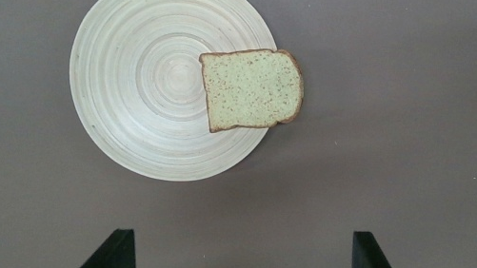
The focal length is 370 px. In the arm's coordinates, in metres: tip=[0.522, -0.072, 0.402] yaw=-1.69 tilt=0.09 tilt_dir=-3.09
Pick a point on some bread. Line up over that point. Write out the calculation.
Bread: at (253, 87)
Where the gripper would land: (257, 99)
Offset right in the picture ~ -0.005 m
Offset up in the picture ~ 0.016 m
Picture right, in the arm's axes = (cos(yaw), sin(yaw)) = (cos(-1.69), sin(-1.69)) = (-0.119, -0.993)
Picture up, in the arm's axes = (-sin(yaw), cos(yaw)) = (0.993, -0.119)
Move = offset right * picture right + offset up * picture up = -0.005 * (-0.119, -0.993) + 0.016 * (0.993, -0.119) = (0.016, 0.003) m
Target = tip + move = (0.522, -0.072) + (0.016, 0.003) = (0.538, -0.069) m
Length of the move = sqrt(0.016**2 + 0.003**2) = 0.016 m
Lined up before moving (within 0.02 m)? 0.016 < 0.02, so yes
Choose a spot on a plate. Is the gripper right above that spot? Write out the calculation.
Plate: at (137, 90)
Where the gripper would land: (257, 99)
Offset right in the picture ~ -0.179 m
Offset up in the picture ~ 0.010 m
Picture right, in the arm's axes = (cos(yaw), sin(yaw)) = (cos(-1.69), sin(-1.69)) = (-0.119, -0.993)
Picture up, in the arm's axes = (-sin(yaw), cos(yaw)) = (0.993, -0.119)
Move = offset right * picture right + offset up * picture up = -0.179 * (-0.119, -0.993) + 0.010 * (0.993, -0.119) = (0.031, 0.177) m
Target = tip + move = (0.522, -0.072) + (0.031, 0.177) = (0.553, 0.105) m
Length of the move = sqrt(0.031**2 + 0.177**2) = 0.180 m
Lined up (within 0.02 m)? 0.180 >= 0.02, so no
